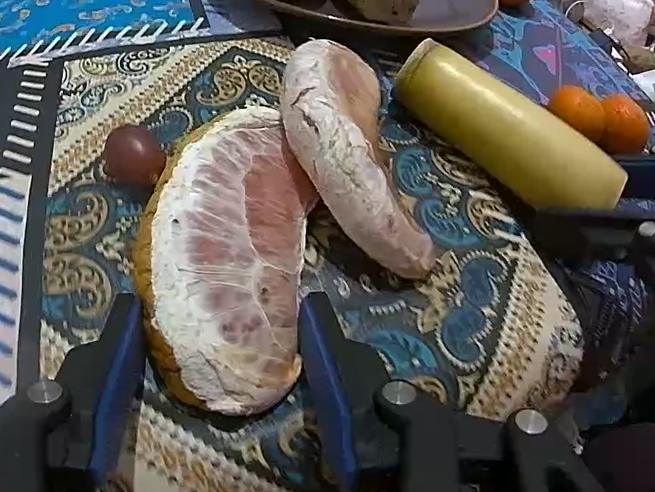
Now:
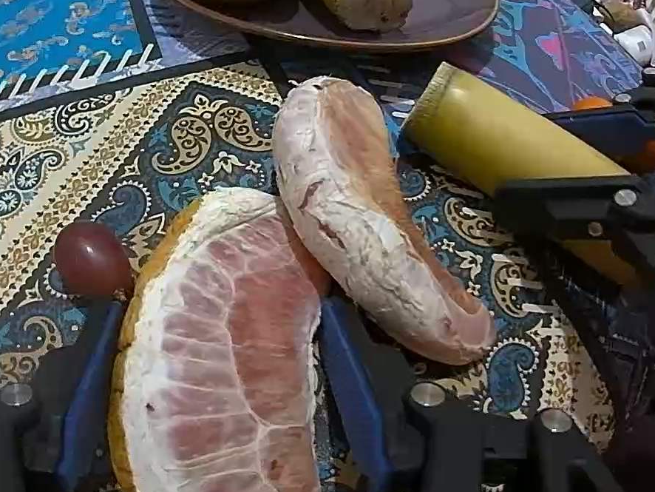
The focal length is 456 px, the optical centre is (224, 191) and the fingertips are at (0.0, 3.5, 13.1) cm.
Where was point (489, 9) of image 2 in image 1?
[487, 13]
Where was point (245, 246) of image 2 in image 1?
[263, 139]
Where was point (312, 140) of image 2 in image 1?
[314, 65]
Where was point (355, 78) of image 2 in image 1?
[365, 55]
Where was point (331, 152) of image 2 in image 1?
[326, 77]
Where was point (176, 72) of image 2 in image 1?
[221, 39]
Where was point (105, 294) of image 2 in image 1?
[147, 178]
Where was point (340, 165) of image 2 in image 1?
[331, 87]
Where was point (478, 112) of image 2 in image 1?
[454, 77]
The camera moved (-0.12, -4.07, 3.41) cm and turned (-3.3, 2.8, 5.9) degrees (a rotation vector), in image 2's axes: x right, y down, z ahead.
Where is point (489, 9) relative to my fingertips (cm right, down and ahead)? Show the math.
Match in image 1: (487, 13)
Lens distortion: too large to triangulate
Depth: about 18.9 cm
Right of the camera: about 13.5 cm
Down from the camera: about -9.3 cm
From the fingertips = (right, down, depth) - fingertips = (13.5, -9.3, 18.9) - (0.0, 3.5, 13.1) = (13.5, -12.8, 5.8) cm
Between the fingers? no
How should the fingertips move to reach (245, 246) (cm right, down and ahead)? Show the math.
Match in image 1: (263, 139)
Lens distortion: small
Corrected for the turn = (263, 139) rotated by (3.3, -2.8, -5.9) degrees = (234, 110)
Shift in y = 110 - 246 = -136 px
Pixels from centre = 110 - 191 = -81 px
Depth = (focal length * move down - pixels from centre * move ahead) / shift = (456 * (-4.07) - (-81) * 3.41) / (-136) = (-1855.92 - (-276.21)) / (-136) = -1579.71 / (-136) = 11.6 cm
Right of the camera = (x - centre x) * depth / focal length = (245 - 224) * 11.6 / 456 = 0.5 cm
Down from the camera = (y - centre y) * depth / focal length = (246 - 191) * 11.6 / 456 = 1.4 cm
From the fingertips = (right, down, depth) - fingertips = (0.5, 1.4, 11.6) - (0.0, 3.5, 13.1) = (0.5, -2.1, -1.5) cm
Between the fingers? no
